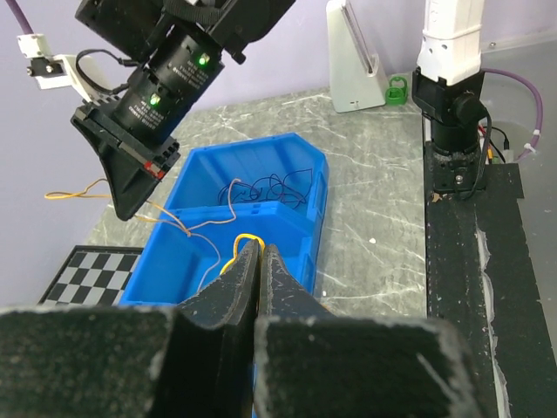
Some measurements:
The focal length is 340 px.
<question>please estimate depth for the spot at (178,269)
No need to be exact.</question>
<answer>55 centimeters.</answer>
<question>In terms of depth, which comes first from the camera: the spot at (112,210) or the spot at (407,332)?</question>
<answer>The spot at (407,332).</answer>
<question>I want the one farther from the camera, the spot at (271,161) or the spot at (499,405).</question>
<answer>The spot at (271,161).</answer>
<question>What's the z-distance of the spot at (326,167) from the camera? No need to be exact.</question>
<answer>58 centimeters.</answer>
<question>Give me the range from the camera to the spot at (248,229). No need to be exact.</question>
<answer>50 centimeters.</answer>
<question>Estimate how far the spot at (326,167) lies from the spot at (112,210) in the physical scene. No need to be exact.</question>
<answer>52 centimeters.</answer>
